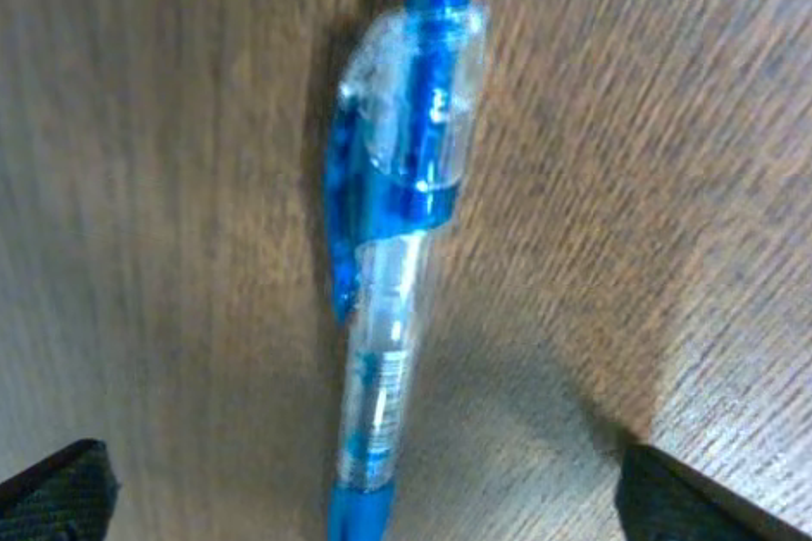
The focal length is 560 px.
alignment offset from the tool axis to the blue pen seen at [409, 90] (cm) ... 0 to the right / 6 up
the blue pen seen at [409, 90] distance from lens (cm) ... 6
